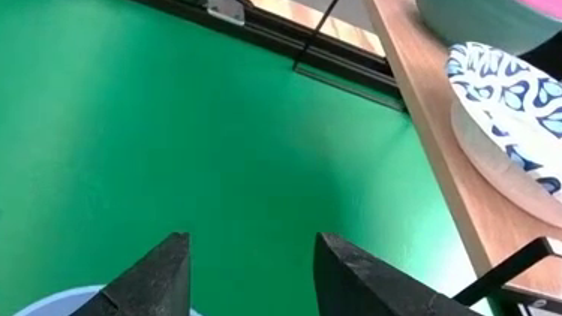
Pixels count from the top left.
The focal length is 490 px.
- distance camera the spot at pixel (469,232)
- about 0.306 meters
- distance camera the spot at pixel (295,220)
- about 0.456 meters
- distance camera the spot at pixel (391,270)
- about 0.088 meters
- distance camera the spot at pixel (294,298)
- about 0.390 meters
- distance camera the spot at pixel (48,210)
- about 0.335 meters
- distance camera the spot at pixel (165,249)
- about 0.093 meters
